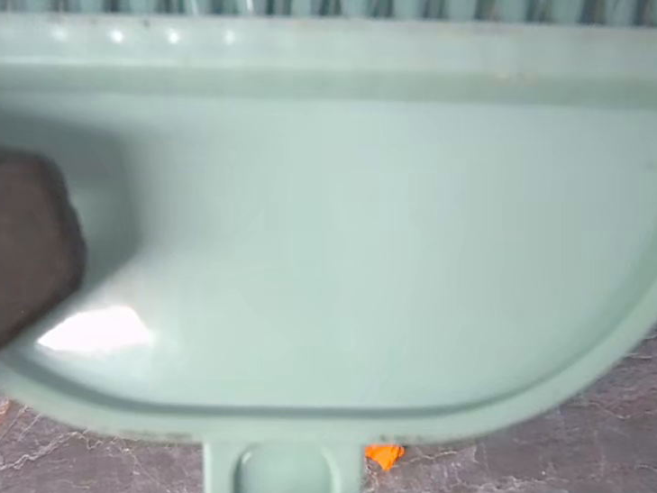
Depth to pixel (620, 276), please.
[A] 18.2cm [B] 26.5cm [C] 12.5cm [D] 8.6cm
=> [D] 8.6cm
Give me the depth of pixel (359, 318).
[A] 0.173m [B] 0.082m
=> [B] 0.082m
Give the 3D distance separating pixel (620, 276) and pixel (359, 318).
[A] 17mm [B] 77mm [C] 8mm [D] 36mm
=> [D] 36mm
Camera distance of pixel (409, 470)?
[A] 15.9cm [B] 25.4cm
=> [B] 25.4cm
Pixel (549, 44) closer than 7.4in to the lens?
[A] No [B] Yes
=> [B] Yes
